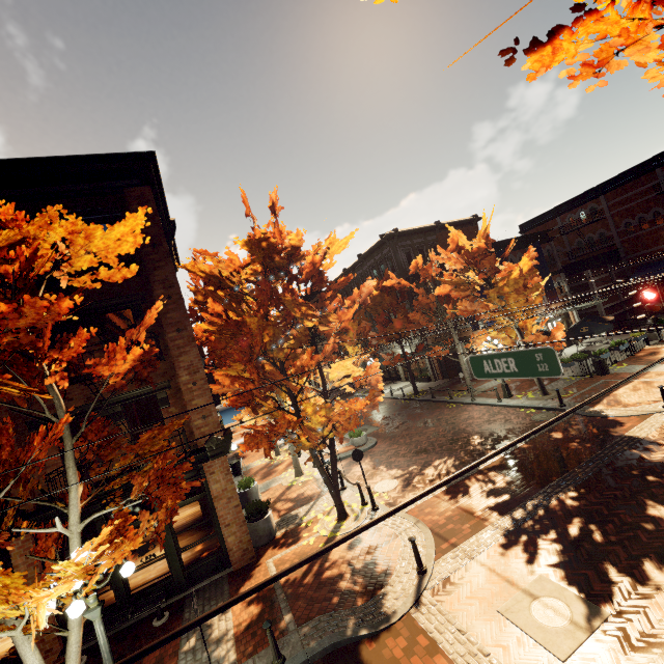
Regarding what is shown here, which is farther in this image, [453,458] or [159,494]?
[453,458]

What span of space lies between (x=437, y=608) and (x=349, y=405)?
544 cm

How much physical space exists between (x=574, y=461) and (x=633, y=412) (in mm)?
4410

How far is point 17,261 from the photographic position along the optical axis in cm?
615

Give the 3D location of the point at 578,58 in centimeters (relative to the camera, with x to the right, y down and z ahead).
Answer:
(247, -274, 333)

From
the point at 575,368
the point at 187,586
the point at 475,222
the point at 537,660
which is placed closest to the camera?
the point at 537,660

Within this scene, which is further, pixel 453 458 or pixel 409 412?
pixel 409 412

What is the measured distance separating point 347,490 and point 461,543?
576 centimetres

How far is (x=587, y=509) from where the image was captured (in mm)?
8578

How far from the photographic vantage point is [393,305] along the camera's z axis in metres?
25.5

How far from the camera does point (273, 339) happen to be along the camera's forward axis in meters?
10.2

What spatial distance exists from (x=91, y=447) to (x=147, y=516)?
2.56 m

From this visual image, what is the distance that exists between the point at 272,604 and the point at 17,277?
9459 mm

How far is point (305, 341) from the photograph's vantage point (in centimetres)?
1052

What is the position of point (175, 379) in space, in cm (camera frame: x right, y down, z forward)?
(-520, 157, 1105)

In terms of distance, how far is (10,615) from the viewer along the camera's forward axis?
561 cm

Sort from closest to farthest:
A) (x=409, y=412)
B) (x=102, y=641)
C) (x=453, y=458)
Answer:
(x=102, y=641)
(x=453, y=458)
(x=409, y=412)

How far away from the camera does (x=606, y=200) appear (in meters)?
29.5

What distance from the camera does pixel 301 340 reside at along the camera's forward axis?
34.3ft

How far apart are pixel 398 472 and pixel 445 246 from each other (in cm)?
2516

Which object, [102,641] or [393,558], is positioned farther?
[393,558]

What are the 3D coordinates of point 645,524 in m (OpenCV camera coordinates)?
(7.15, 4.39, 7.57)

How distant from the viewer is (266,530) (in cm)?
1145
